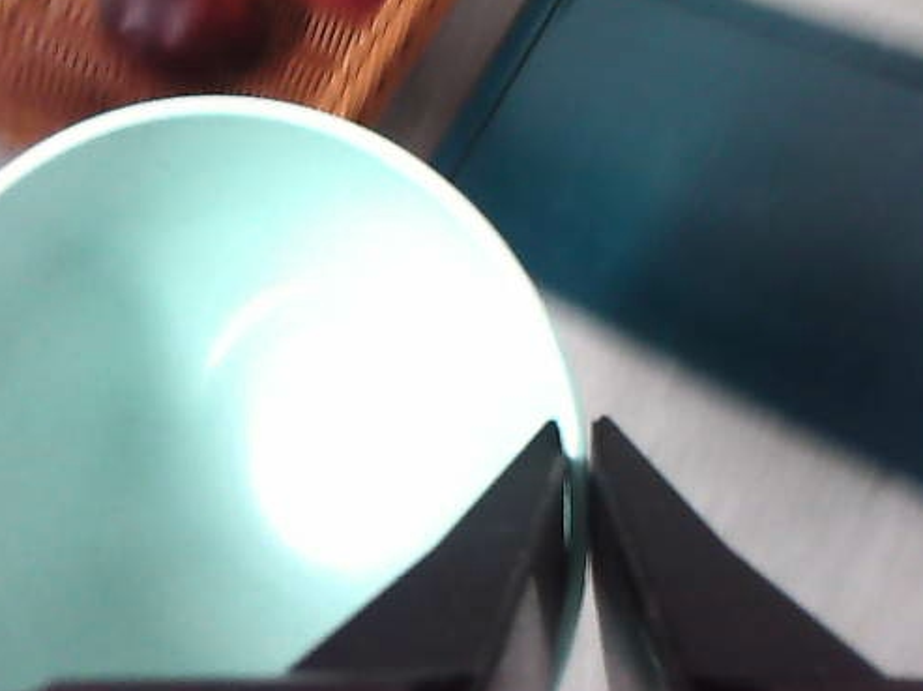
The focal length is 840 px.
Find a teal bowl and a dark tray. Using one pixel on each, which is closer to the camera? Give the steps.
Teal bowl: at (257, 351), depth ≈ 17.5 cm
Dark tray: at (899, 246), depth ≈ 31.5 cm
Comparison: 17.5 < 31.5
Closer to the camera: teal bowl
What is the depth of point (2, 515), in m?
0.15
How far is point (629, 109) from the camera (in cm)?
35.6
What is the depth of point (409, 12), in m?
0.33
